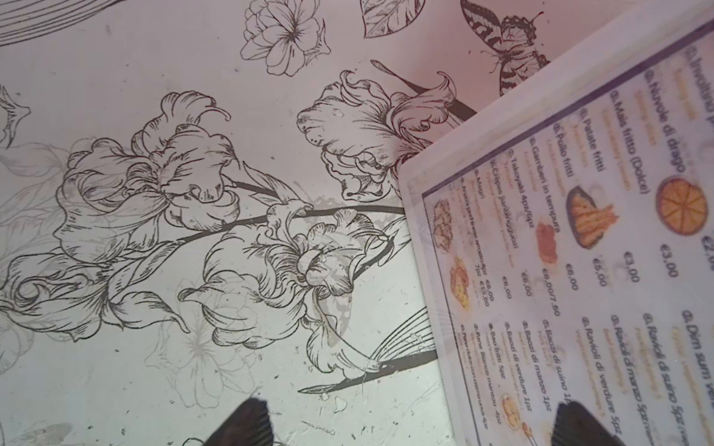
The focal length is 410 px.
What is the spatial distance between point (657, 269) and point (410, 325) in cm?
15.2

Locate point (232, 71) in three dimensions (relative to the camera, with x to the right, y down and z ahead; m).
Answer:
(-0.075, -0.089, 0.262)

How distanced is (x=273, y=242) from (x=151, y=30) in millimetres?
142

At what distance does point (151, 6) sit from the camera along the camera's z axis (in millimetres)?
263

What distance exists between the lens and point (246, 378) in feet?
0.79

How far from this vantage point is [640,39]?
0.11 m

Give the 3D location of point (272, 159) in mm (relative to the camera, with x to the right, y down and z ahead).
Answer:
(-50, -37, 257)

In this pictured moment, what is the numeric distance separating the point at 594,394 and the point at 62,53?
316 millimetres

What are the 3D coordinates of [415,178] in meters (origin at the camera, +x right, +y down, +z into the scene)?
(0.036, -0.026, 0.244)

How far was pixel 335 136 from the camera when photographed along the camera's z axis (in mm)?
263

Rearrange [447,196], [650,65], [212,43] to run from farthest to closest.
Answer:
[212,43] → [447,196] → [650,65]

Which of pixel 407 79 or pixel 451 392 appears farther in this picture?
pixel 407 79

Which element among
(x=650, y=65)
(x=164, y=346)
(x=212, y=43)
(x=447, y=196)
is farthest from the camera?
(x=212, y=43)

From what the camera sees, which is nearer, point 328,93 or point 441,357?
point 441,357

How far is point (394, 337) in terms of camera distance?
0.25 metres

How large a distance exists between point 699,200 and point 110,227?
26.8cm

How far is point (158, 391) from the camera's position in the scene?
23.5 centimetres

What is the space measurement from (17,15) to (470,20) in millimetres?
277

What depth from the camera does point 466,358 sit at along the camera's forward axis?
0.22 meters

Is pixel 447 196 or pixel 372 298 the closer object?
pixel 447 196

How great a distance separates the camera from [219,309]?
243mm

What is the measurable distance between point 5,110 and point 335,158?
177mm

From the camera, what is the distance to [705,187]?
0.10 metres
